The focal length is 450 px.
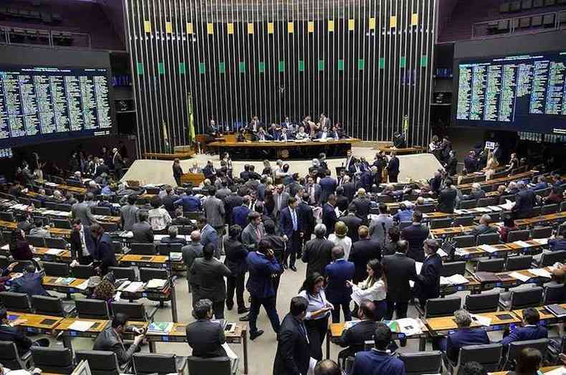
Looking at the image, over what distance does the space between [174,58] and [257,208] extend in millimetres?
13611

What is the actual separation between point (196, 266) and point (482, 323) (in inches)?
131

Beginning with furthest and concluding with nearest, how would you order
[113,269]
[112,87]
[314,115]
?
1. [314,115]
2. [112,87]
3. [113,269]

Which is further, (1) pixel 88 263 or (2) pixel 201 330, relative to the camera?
(1) pixel 88 263

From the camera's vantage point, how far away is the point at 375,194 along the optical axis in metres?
11.2

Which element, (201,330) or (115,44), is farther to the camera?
(115,44)

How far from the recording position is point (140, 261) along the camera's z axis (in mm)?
7062

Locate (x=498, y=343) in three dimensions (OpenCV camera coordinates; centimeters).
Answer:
(211, 153, 440)

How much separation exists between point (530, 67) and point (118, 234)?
12.5 meters

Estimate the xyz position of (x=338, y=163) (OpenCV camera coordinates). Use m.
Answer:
(2.05, -0.87, 16.55)

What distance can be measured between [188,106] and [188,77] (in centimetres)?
138

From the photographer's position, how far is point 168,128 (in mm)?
19359

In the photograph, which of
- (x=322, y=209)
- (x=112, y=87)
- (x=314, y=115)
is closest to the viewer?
(x=322, y=209)

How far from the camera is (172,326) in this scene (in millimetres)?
5109

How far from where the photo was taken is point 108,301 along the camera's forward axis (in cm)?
576

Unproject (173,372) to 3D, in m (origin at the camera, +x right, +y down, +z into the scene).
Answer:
(-1.06, 1.78, 4.32)

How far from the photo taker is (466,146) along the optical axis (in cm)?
1822

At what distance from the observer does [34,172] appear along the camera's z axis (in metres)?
13.9

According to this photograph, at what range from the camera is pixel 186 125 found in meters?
19.9

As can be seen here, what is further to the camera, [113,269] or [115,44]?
[115,44]

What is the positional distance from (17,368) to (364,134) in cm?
1735

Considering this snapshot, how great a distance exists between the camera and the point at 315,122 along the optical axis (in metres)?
21.0

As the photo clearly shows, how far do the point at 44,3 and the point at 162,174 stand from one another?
8175 mm
